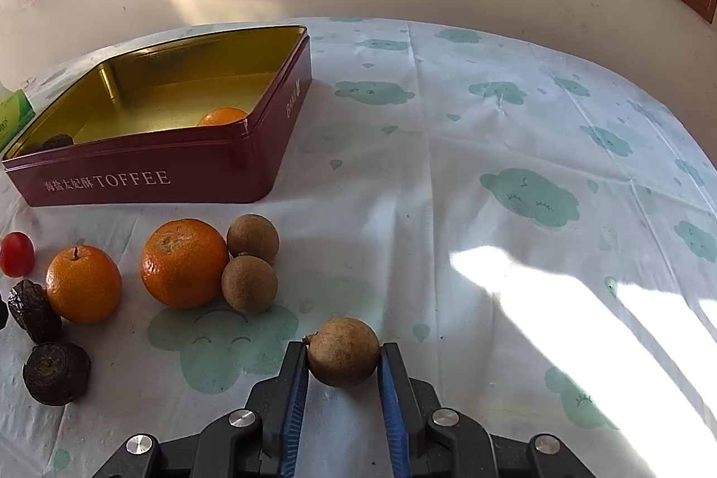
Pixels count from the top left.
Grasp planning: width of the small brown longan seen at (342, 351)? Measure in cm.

2.4 centimetres

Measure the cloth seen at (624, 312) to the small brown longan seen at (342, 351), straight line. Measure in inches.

6.3 inches

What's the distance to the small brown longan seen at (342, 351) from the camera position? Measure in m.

0.108 metres

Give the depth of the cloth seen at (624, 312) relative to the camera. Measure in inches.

5.6 inches

